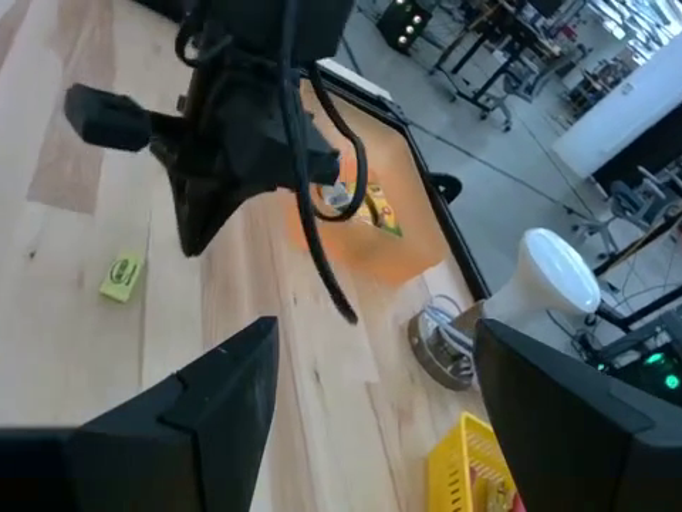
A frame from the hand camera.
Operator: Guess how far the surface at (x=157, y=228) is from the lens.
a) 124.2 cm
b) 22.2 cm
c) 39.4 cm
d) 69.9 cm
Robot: c
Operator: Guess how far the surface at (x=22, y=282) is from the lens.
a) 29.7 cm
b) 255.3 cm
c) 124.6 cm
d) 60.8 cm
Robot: a
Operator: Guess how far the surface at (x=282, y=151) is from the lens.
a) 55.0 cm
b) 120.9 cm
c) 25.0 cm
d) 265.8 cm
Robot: c
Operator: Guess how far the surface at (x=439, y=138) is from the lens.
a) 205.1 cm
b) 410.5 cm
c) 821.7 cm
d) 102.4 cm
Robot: b
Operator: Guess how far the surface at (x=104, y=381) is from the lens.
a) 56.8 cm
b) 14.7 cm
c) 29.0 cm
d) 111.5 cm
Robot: c
